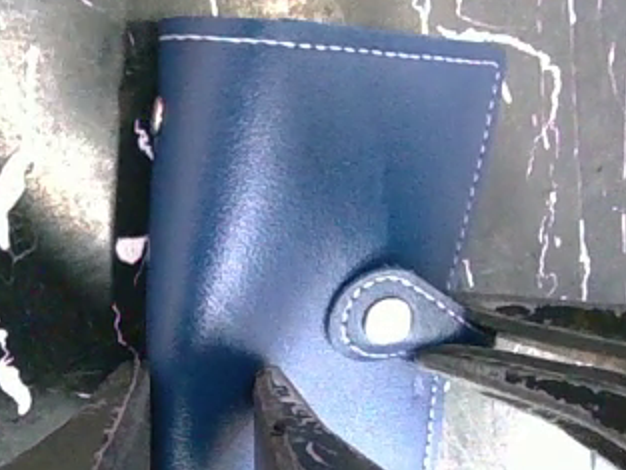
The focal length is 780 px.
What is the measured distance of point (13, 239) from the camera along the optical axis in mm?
129

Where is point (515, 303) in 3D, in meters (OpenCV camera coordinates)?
(0.037, 0.013, 0.151)

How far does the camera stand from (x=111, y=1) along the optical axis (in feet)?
0.42

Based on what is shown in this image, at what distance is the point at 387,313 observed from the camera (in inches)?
5.94

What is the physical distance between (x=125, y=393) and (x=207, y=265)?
0.03m

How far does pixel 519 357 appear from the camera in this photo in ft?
0.48

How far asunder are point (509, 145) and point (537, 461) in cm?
9.1

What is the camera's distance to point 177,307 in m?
0.13

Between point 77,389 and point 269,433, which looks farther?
point 77,389

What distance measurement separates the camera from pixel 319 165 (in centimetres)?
13.9

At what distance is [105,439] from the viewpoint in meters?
0.10

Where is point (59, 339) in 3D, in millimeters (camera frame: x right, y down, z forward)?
(-46, 19, 137)

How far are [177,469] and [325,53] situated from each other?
0.08 metres

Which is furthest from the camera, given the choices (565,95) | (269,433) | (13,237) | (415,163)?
(565,95)

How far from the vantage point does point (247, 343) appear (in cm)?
14.0

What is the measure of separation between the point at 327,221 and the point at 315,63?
0.03 meters

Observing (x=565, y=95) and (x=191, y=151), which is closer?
(x=191, y=151)

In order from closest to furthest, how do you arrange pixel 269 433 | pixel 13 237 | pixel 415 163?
pixel 269 433
pixel 13 237
pixel 415 163

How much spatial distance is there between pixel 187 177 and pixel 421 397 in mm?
73

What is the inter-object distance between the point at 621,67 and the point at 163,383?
0.444 feet

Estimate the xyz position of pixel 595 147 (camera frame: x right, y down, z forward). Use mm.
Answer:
(68, -21, 202)

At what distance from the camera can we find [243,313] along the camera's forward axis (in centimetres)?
13.8

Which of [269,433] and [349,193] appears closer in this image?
[269,433]
